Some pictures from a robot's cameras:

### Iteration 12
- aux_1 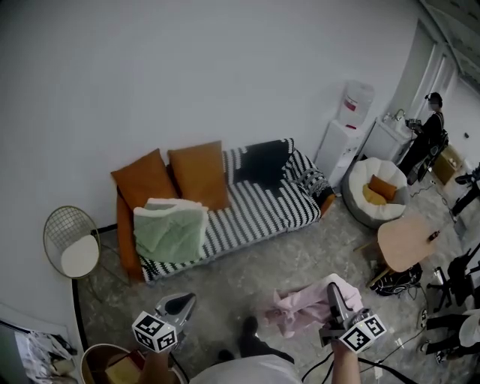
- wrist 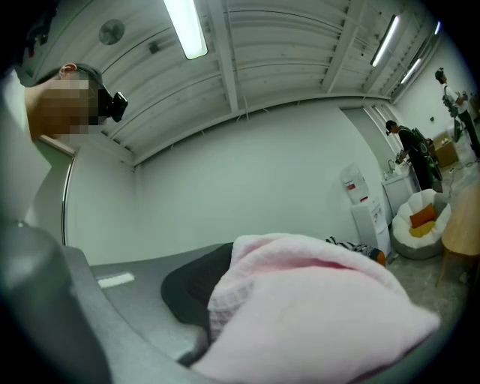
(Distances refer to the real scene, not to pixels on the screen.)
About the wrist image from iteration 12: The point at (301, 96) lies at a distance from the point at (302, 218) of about 7 ft.

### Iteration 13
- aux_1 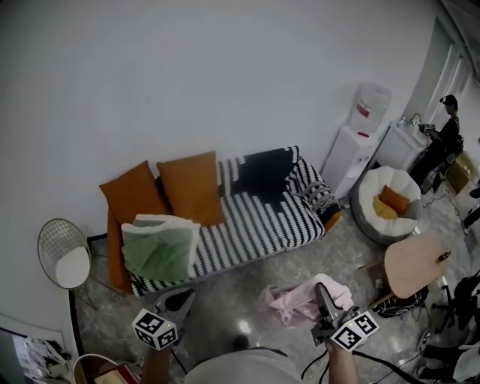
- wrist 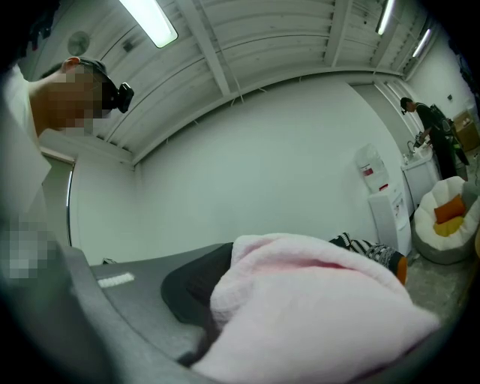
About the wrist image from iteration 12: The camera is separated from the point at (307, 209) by 4 ft.
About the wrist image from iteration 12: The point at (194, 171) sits 5 ft from the camera.
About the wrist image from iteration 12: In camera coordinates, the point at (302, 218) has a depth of 4 ft.
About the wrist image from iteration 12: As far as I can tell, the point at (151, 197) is 5 ft from the camera.
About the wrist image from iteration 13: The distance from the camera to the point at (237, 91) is 4 ft.
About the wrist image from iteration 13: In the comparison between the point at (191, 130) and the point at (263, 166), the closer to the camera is the point at (263, 166).
